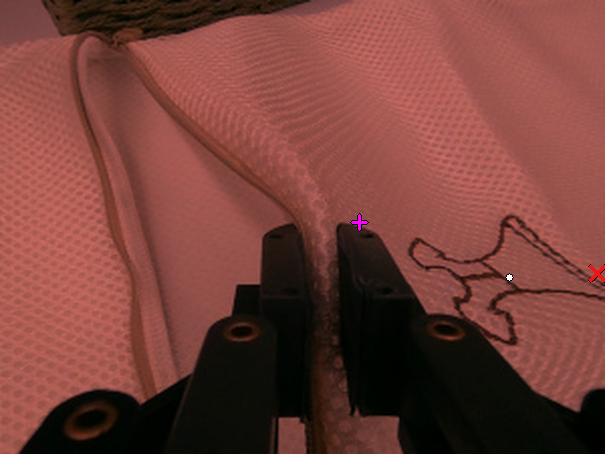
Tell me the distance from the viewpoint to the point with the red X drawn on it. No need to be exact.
206 mm
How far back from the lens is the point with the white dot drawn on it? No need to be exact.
196 mm
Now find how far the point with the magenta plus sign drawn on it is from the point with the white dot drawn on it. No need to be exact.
70 mm
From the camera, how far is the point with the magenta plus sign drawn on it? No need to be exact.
192 mm
